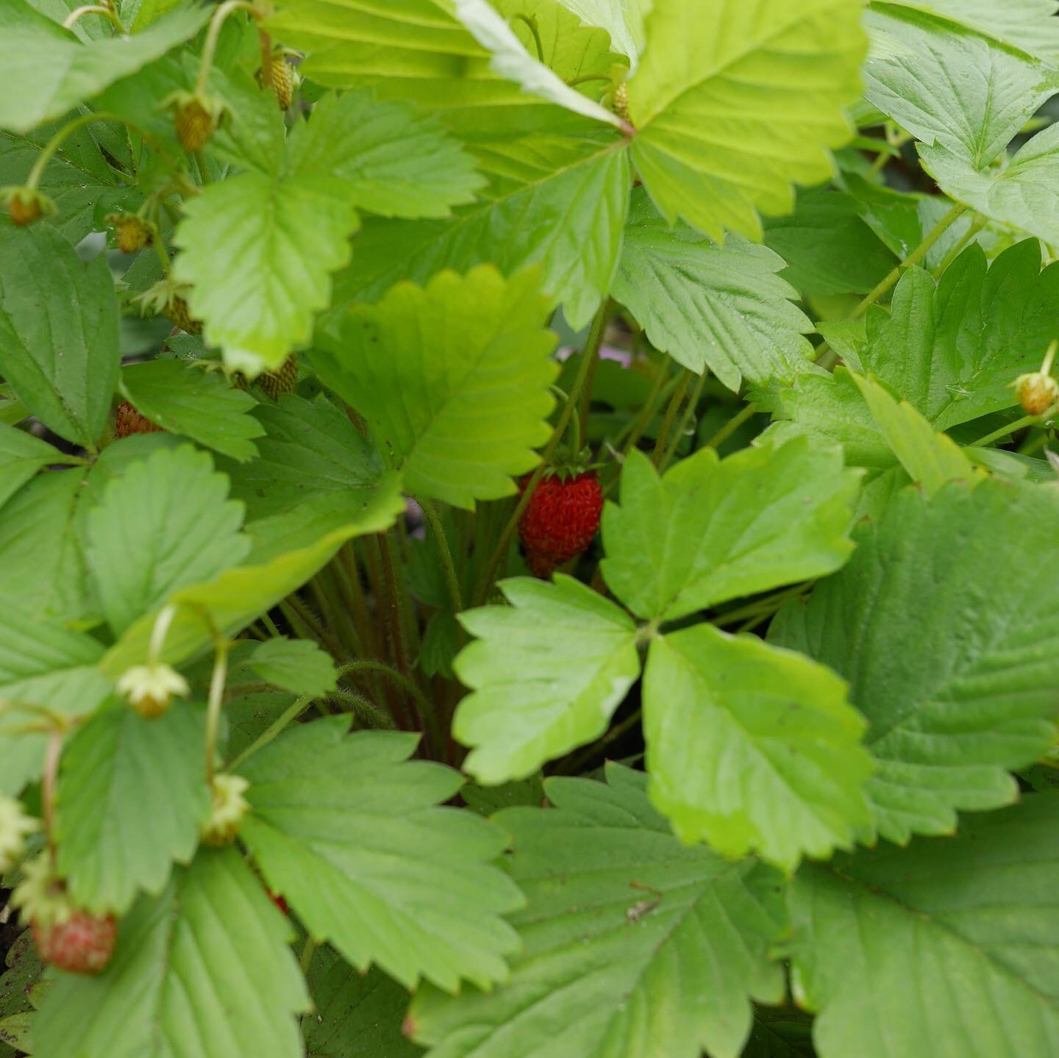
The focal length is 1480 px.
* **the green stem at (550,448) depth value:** 9 in.
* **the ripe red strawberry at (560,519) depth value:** 9 in.
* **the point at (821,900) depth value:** 7 in.
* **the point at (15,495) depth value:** 7 in.
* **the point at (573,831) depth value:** 7 in.
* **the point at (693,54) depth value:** 7 in.
